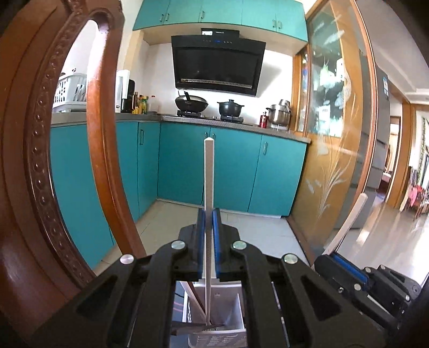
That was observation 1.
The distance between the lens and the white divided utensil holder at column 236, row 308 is 0.17 m.
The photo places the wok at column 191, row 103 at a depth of 1.34 m.
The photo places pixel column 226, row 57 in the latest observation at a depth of 1.30 m.
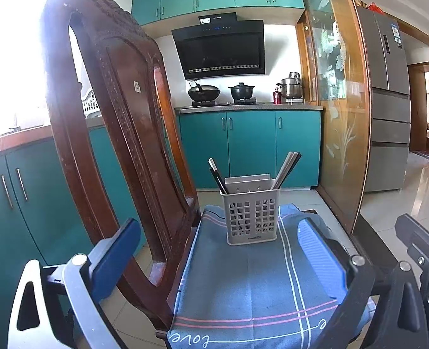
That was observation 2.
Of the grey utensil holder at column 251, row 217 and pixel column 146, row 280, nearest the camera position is pixel column 146, row 280.
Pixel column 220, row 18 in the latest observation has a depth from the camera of 1.46 m.
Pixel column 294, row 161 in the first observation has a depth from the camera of 1.27 m.
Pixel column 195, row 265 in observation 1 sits 0.06 m from the camera.
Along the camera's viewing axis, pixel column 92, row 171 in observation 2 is 0.18 m out.
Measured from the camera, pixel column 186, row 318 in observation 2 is 0.26 m away.
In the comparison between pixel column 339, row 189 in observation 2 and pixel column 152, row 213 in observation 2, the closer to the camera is pixel column 152, row 213 in observation 2.
